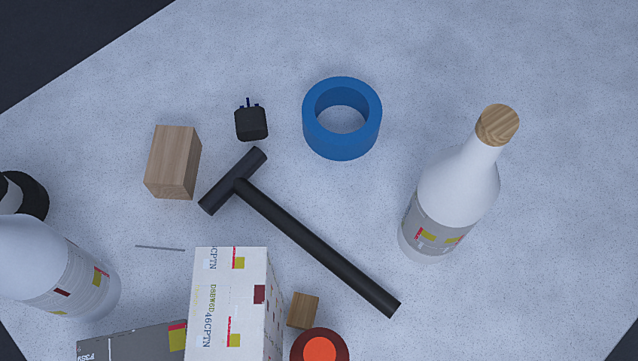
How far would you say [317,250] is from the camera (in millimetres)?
636

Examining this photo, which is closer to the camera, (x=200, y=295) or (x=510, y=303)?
(x=200, y=295)

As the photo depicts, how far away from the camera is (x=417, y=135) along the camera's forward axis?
28.81 inches

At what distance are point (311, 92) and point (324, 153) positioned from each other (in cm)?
8.6

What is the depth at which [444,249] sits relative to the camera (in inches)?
23.26

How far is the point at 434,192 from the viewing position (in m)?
0.486

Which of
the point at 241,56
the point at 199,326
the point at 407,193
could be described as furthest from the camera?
the point at 241,56

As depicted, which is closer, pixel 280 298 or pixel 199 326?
pixel 199 326

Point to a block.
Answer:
(173, 162)

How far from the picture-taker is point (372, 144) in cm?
71.4

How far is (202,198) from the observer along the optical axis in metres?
0.669

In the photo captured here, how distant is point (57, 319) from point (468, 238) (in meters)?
0.534

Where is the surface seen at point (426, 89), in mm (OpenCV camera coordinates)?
(164, -138, 764)

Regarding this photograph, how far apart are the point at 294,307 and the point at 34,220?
29.8 cm

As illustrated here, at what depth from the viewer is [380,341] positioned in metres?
0.615

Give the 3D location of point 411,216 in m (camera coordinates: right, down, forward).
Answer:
(0.105, 0.041, 0.573)

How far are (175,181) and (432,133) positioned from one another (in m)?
0.367

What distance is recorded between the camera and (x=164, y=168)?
65.0 cm

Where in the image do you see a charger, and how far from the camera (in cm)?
(250, 122), 70.0 cm
